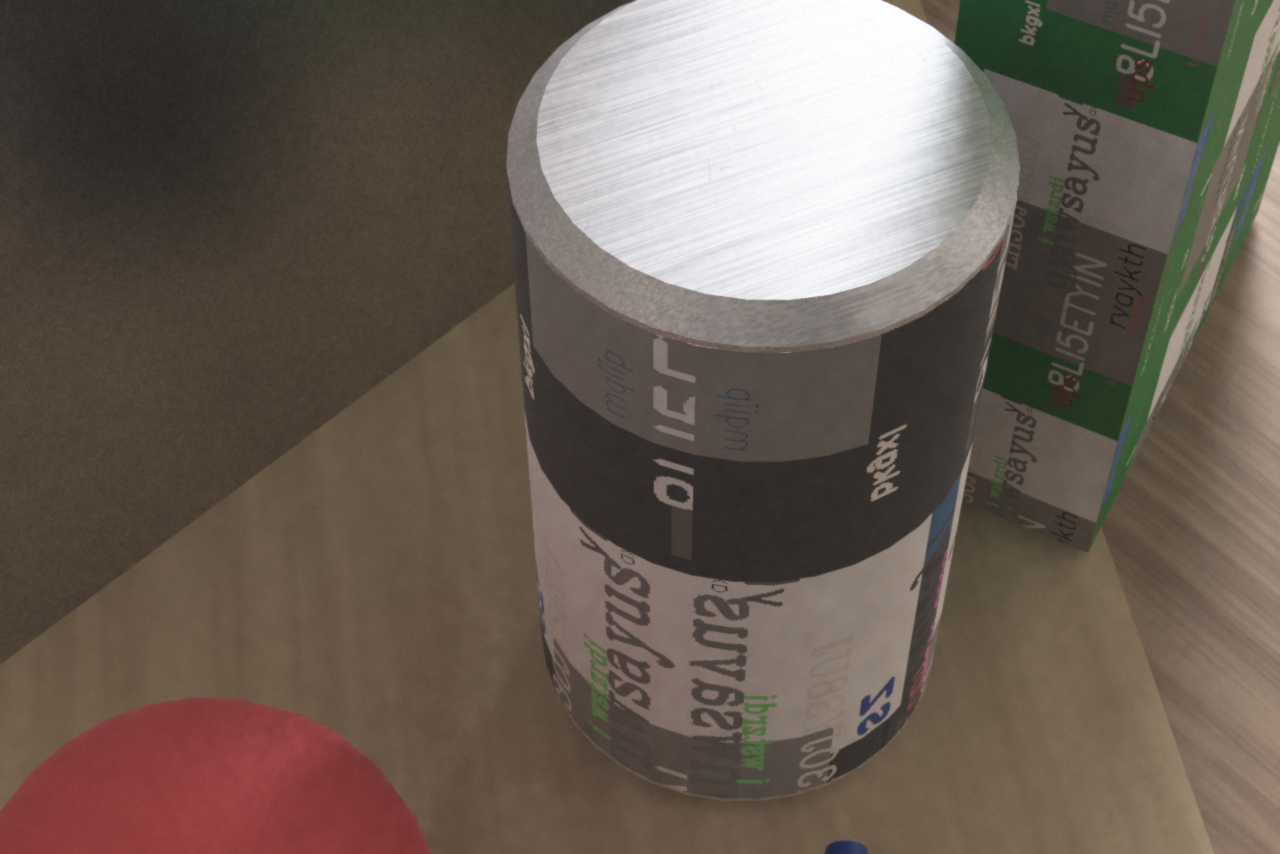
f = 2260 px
**Camera distance of the can near (752, 373)?
(A) 6.3 centimetres (B) 13.1 centimetres (C) 3.0 centimetres (D) 27.5 centimetres**
(D) 27.5 centimetres

**How far does the spot at (174, 849) lie from the point of view of this shot?
(A) 62.2 centimetres (B) 28.8 centimetres**
(B) 28.8 centimetres

**For this image, is the camera closer to the spot at (221, 331) or not, when compared with the spot at (947, 377)?
(A) No (B) Yes**
(A) No

**is the spot at (663, 352) nearer to camera compared to the spot at (224, 54)
(A) Yes (B) No**
(A) Yes

**Please tell me the depth of the spot at (1032, 89) as seen from the camera.
(A) 32.2 centimetres (B) 16.9 centimetres (C) 61.3 centimetres**
(A) 32.2 centimetres

